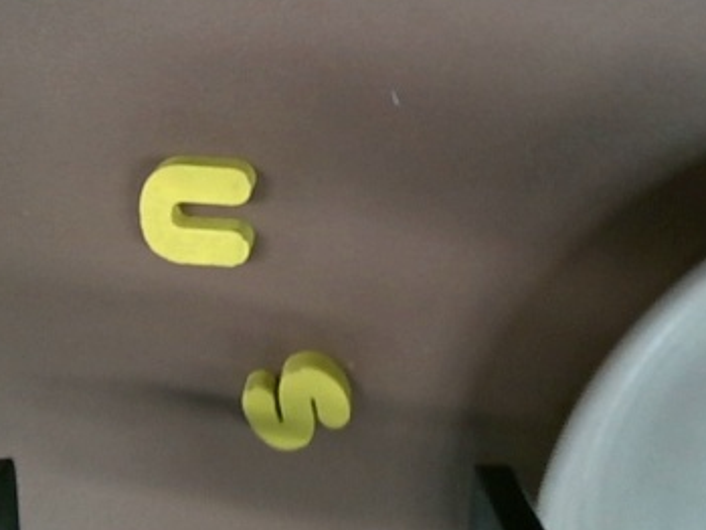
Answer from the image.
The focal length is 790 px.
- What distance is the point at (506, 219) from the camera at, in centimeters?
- Roughly 17.5 centimeters.
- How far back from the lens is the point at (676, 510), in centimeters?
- Roughly 20.3 centimeters.
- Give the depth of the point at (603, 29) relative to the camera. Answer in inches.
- Roughly 6.2 inches.
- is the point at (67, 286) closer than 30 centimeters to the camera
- Yes.
